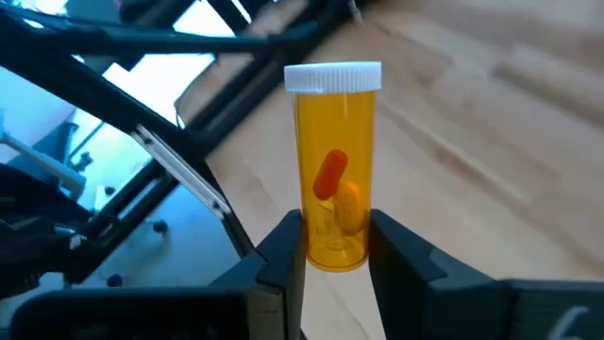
From the camera, how far is the yellow tube at (334, 88), in inches? No need to be exact. Digits only.
Answer:
3
Longest side of the white cap at (351, 76) — how long, in inches? No need to be exact. Digits only.
Answer:
1
